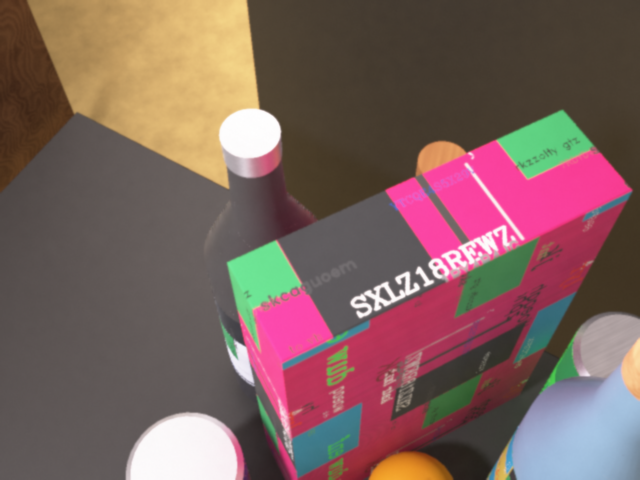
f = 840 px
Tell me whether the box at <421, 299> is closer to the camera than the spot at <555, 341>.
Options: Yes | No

Yes

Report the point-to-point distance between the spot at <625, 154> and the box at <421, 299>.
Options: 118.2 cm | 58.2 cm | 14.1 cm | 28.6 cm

58.2 cm

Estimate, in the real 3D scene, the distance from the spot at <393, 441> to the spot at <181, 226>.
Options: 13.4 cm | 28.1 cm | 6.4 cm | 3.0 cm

28.1 cm

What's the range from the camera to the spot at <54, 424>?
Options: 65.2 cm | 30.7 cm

65.2 cm

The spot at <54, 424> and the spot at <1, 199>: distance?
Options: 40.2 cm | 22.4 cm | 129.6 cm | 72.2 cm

22.4 cm

